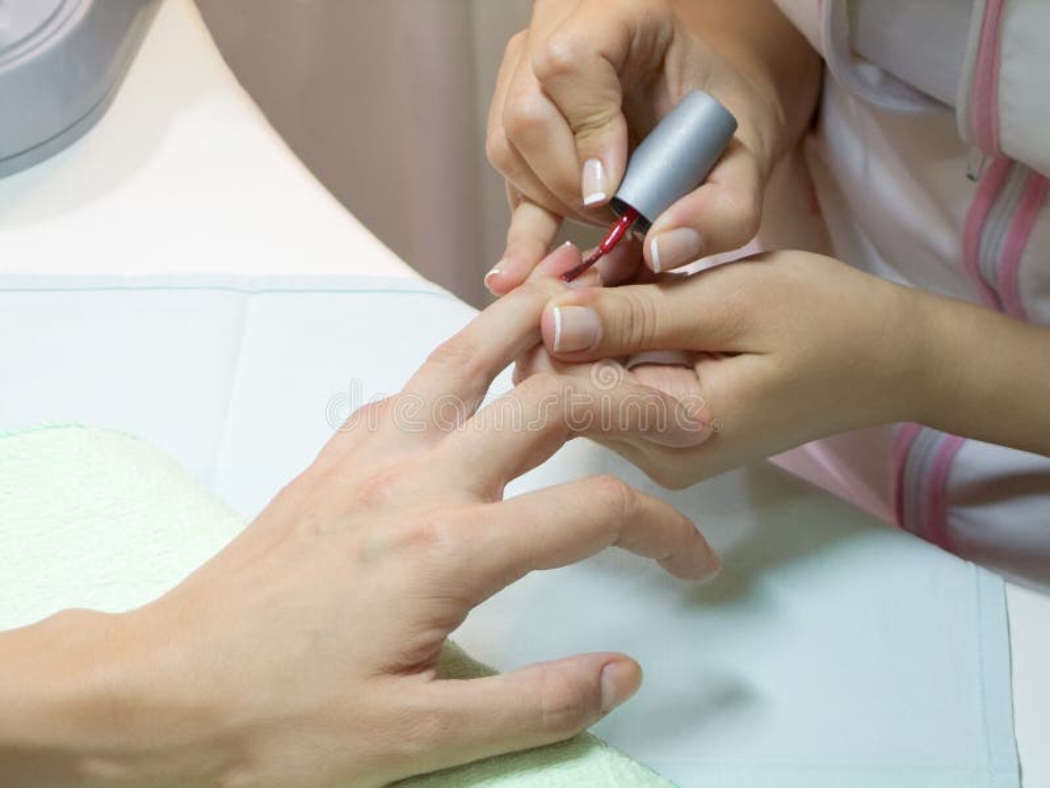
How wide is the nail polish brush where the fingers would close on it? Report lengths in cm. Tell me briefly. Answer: In reality, the nail polish brush is 1.9 cm wide.
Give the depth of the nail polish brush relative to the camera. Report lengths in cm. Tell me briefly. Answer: Relative to the camera, the nail polish brush sits at a depth of 45.6 cm.
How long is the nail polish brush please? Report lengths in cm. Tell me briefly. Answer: The overall length of the nail polish brush works out to 6.3 cm.
